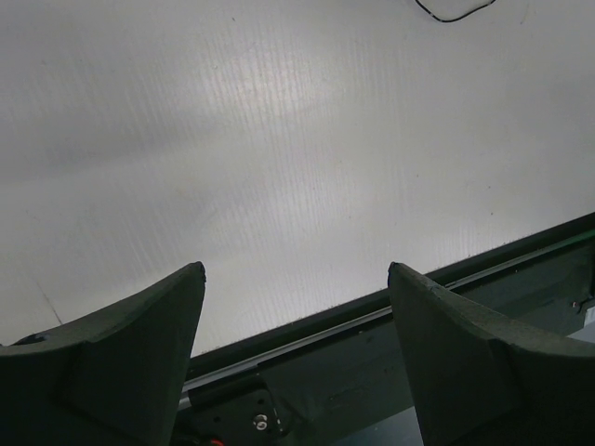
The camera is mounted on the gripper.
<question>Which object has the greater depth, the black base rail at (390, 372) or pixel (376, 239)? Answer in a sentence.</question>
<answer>From the camera's viewpoint, the farther of the black base rail at (390, 372) and pixel (376, 239) is the black base rail at (390, 372).</answer>
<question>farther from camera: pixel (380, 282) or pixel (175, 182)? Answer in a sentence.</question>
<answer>For pixel (380, 282) versus pixel (175, 182), the deeper object is pixel (380, 282).</answer>
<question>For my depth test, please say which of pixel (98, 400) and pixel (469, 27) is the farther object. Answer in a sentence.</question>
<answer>For pixel (98, 400) versus pixel (469, 27), the deeper object is pixel (469, 27).</answer>
